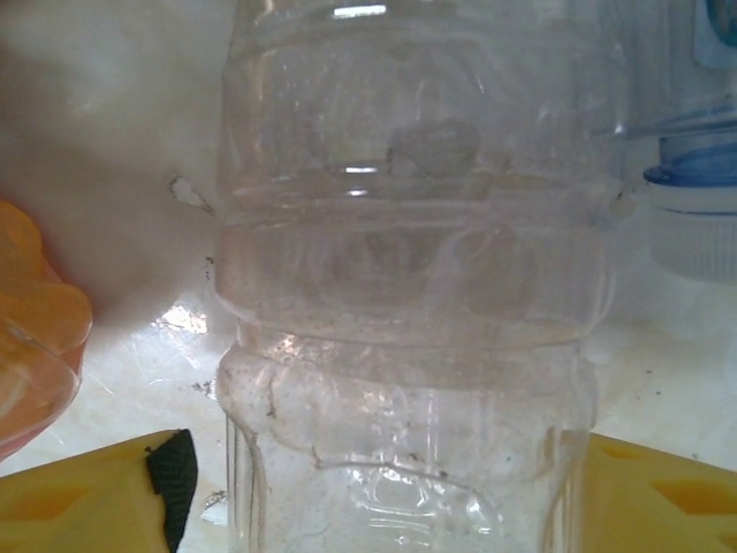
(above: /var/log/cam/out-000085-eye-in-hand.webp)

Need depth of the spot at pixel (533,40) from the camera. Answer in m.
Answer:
0.098
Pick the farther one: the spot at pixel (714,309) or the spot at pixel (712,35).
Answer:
spot at pixel (714,309)
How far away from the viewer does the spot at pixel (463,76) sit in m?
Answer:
0.100
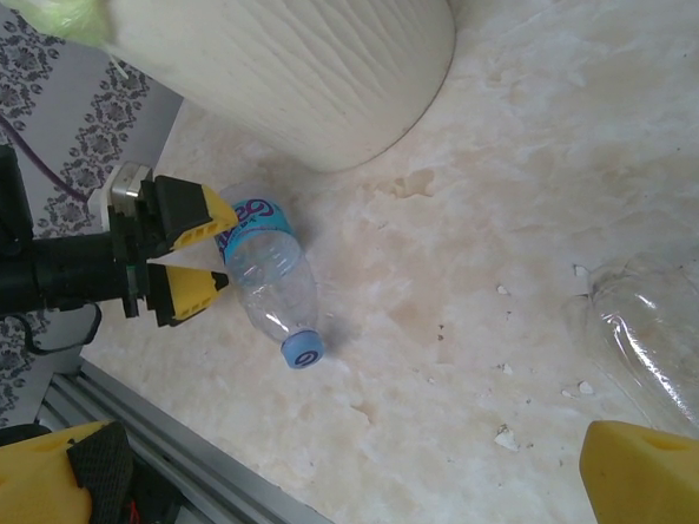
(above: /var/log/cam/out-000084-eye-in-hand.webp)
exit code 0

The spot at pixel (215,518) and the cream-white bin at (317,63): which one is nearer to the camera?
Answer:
cream-white bin at (317,63)
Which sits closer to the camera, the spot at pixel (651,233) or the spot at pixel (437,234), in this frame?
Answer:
spot at pixel (651,233)
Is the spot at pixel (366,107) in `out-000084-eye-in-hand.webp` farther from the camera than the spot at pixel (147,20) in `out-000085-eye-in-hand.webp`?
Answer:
yes
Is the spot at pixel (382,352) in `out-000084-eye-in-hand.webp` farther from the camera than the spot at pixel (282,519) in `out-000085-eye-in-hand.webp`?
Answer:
yes
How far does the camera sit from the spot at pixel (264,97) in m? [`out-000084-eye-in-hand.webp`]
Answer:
0.351
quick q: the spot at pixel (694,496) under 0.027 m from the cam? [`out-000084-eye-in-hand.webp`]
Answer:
no
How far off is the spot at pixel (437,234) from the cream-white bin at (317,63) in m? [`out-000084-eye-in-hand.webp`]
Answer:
0.157
